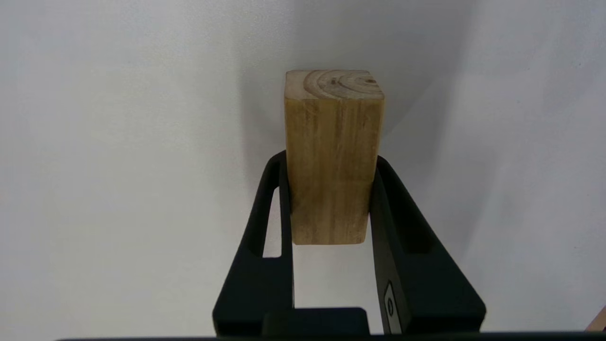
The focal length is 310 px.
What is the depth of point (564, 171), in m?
0.133
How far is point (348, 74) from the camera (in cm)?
10.9
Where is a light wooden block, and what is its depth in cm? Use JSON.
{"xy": [331, 156], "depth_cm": 9.5}
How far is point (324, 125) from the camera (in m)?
0.089
